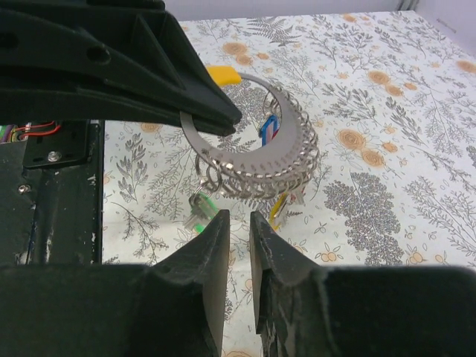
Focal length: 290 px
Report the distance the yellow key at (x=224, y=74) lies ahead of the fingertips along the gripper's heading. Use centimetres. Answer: 11.2 centimetres
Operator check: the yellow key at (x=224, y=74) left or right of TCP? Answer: left
